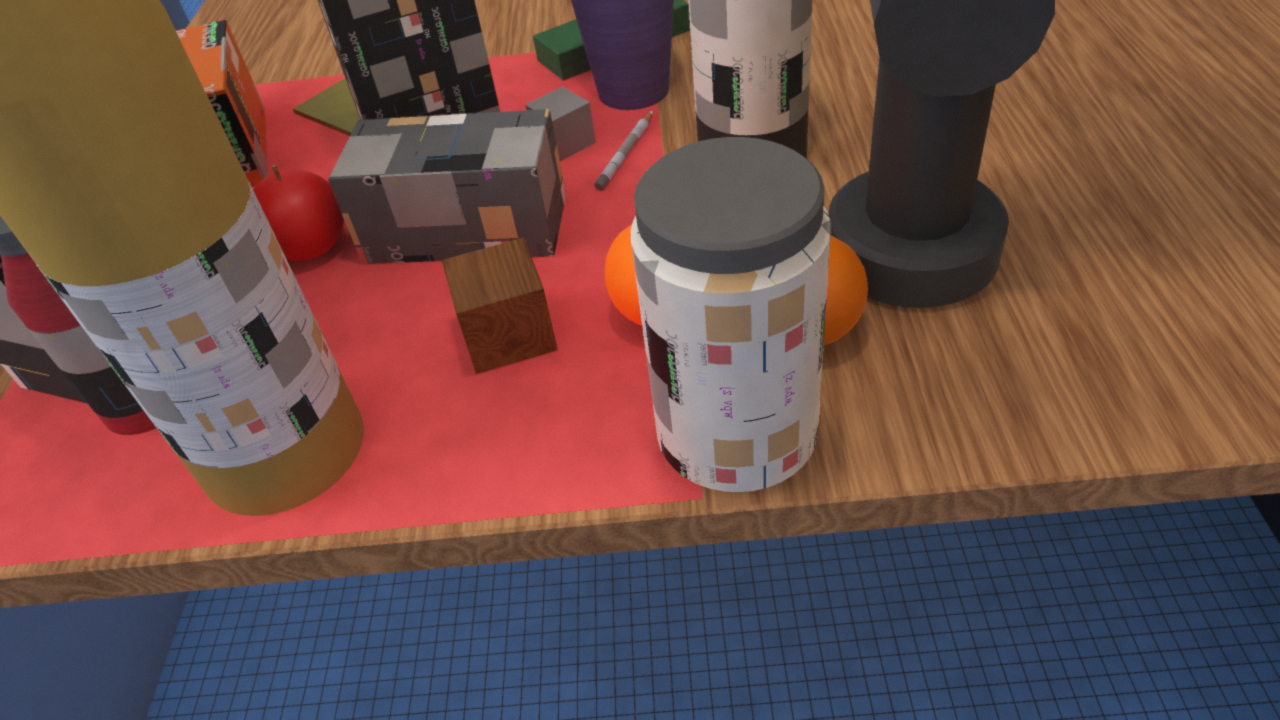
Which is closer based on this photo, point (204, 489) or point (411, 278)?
point (204, 489)

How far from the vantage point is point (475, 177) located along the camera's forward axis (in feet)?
1.793

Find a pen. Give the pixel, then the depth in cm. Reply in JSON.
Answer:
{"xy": [622, 153], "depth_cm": 65.1}

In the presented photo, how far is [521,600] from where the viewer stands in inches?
45.01

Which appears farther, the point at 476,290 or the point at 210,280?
the point at 476,290

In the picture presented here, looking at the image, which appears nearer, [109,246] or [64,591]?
[109,246]

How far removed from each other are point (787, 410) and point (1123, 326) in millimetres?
222

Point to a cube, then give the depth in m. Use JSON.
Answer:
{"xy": [568, 120], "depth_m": 0.649}

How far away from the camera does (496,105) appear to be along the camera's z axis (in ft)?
2.168

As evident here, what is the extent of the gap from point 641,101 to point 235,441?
1.338 ft

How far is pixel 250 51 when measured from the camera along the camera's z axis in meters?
0.844

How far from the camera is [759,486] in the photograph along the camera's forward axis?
436mm

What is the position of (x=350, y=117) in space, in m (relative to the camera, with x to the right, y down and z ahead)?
(-0.231, -0.194, 0.730)

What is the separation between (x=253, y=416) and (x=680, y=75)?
45.6 centimetres

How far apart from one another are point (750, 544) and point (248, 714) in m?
0.634

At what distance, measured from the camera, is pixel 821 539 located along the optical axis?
1162 millimetres

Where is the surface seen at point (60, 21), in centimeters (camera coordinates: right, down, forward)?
(-19.1, -11.1, 30.1)

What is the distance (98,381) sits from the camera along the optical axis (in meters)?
0.482

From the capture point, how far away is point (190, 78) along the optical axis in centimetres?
34.8
